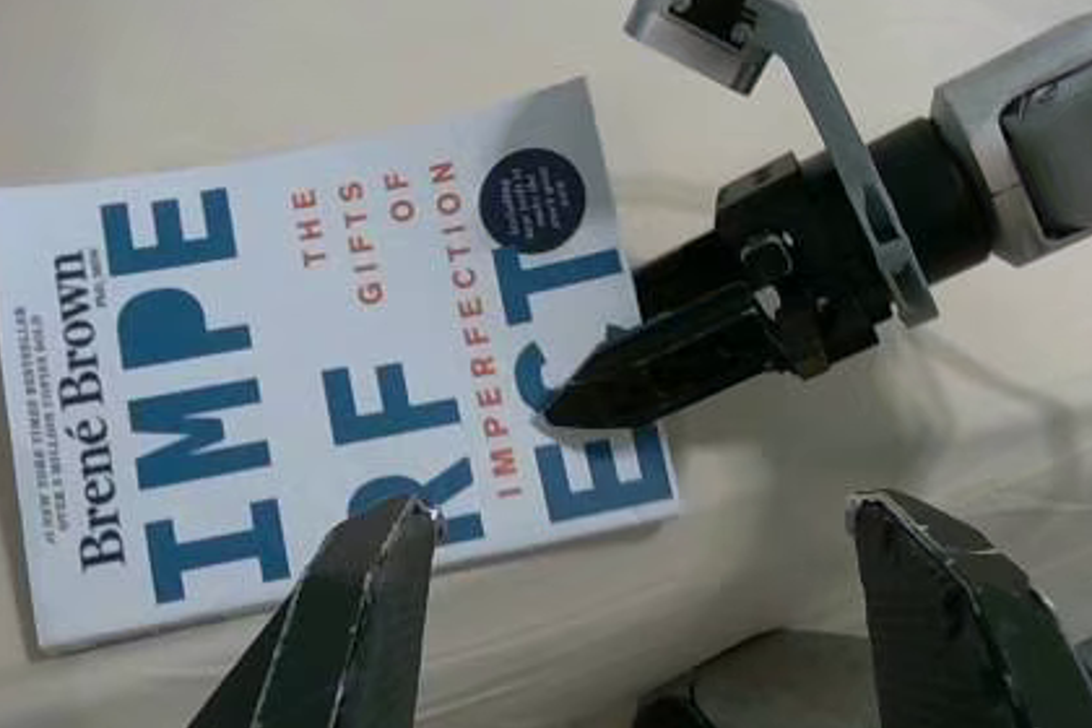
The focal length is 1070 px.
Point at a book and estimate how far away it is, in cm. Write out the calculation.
Location: (323, 393)
Edges: (10, 423), (636, 306)
Apparent size = sqrt((636 - 10)**2 + (423 - 306)**2) = 637 px
Actual size ~ 18.5 cm
Distance = focal length * actual size / apparent size = 1070 * 18.5 / 637 = 31.1 cm
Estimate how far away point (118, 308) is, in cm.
31.4
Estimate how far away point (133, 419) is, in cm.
30.7
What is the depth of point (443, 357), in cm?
32.1
